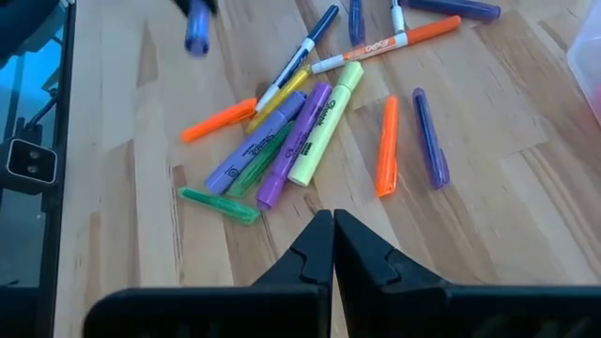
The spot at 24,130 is 3.5 centimeters above the table.
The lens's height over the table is 23.3 centimeters.
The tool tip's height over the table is 12.6 centimeters.
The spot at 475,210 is 0.0 centimeters above the table.
